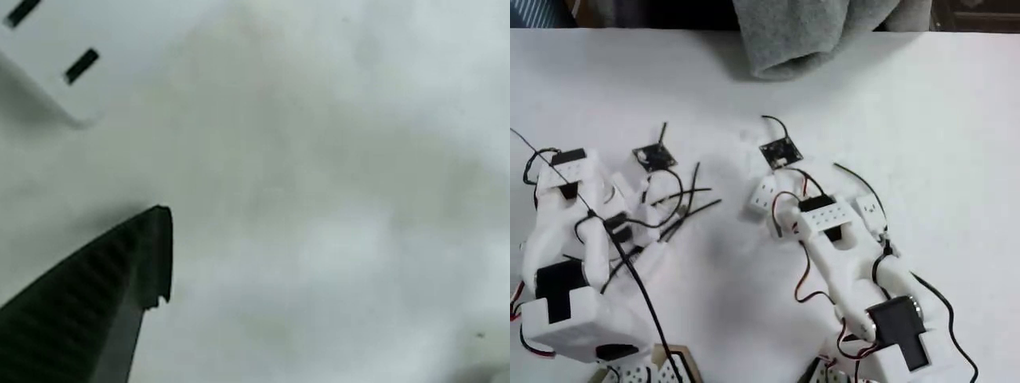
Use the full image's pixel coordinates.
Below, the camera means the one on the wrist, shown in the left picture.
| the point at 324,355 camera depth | 0.134 metres |
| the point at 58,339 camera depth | 0.091 metres |
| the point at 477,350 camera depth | 0.136 metres |
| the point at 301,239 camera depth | 0.128 metres |
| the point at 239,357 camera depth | 0.133 metres |
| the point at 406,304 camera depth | 0.133 metres |
